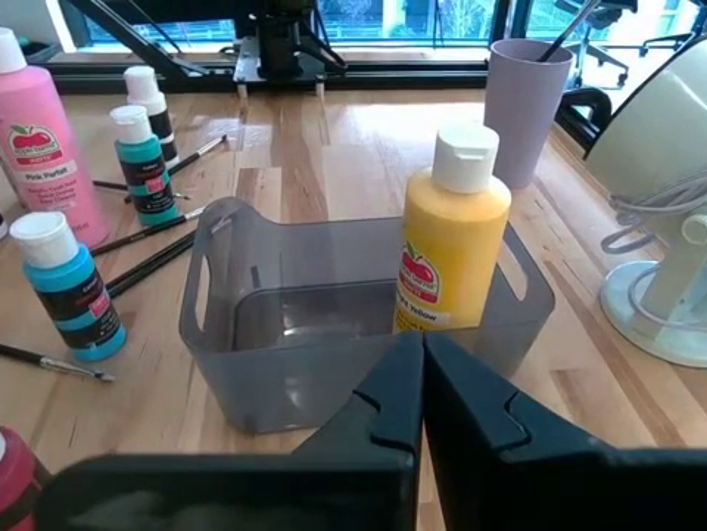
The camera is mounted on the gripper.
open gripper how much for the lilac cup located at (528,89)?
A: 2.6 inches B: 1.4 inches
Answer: A
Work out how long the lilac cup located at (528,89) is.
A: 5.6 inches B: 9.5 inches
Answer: A
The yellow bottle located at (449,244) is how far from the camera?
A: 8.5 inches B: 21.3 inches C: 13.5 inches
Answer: A
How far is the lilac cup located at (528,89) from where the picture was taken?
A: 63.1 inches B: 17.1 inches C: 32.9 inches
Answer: B
